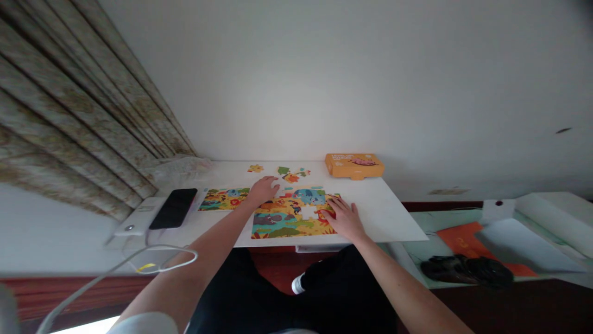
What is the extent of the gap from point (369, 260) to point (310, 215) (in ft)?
0.658

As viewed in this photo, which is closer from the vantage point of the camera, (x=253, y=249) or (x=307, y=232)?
(x=307, y=232)

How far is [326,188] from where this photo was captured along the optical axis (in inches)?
22.81

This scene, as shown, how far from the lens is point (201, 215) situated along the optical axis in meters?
0.470

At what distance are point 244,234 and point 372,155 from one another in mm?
674

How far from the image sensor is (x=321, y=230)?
0.433 meters

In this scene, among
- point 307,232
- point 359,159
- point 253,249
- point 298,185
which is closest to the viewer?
point 307,232

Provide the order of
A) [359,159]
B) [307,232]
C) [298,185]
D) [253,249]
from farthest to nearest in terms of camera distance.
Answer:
[253,249] → [359,159] → [298,185] → [307,232]

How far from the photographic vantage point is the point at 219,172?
2.082ft

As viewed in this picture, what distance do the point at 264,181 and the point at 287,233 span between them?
0.223 metres

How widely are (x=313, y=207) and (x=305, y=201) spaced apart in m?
0.043

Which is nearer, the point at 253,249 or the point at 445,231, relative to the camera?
the point at 445,231

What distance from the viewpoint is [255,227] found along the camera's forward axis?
1.446ft

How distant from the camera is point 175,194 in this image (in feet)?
1.762

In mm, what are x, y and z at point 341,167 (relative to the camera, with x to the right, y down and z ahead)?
(200, -1, 607)

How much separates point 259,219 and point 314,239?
184 millimetres

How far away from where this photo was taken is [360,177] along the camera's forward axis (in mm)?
613

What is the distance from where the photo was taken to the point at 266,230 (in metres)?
0.433

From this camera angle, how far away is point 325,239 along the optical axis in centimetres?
41.6

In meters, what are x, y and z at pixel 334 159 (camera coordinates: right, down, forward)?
(0.181, -0.048, 0.651)

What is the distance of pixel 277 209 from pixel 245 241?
14.5cm

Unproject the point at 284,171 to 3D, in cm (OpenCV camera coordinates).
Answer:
(-4.3, 2.4, 64.7)
